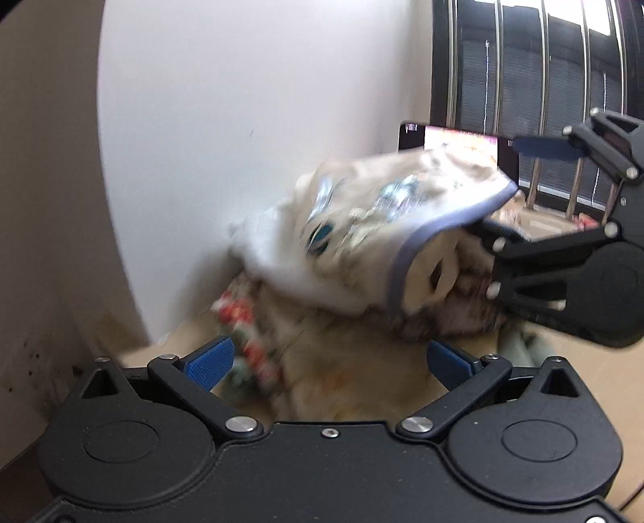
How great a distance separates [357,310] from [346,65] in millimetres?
411

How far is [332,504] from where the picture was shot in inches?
1.51

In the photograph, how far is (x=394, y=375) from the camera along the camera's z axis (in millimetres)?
189

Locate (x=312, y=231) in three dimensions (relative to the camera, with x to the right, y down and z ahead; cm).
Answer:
(-1.5, -2.8, 25.1)

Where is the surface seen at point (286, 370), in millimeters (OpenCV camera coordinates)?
(-31, 72, 196)

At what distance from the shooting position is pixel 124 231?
193 millimetres

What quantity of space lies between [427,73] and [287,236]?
2.581 feet

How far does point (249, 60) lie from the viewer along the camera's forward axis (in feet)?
0.811

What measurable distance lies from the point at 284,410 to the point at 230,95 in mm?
278

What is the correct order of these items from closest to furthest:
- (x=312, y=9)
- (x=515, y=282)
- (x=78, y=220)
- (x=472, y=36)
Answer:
(x=515, y=282) → (x=78, y=220) → (x=312, y=9) → (x=472, y=36)

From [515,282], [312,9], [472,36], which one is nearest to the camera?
[515,282]

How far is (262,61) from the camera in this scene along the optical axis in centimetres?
26.2

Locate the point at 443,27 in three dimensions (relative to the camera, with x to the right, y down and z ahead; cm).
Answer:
(33.2, -70.1, 63.0)

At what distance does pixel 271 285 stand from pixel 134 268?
12.3 cm

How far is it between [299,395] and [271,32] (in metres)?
0.353

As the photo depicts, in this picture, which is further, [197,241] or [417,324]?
[197,241]

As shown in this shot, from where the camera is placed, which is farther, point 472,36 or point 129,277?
point 472,36

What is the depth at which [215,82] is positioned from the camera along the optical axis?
0.223 metres

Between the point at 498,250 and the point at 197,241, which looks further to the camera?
the point at 197,241

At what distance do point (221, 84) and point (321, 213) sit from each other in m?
0.159

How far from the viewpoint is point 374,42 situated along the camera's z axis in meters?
0.478

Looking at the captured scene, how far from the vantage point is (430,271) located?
194 mm

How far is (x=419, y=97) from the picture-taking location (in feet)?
2.555
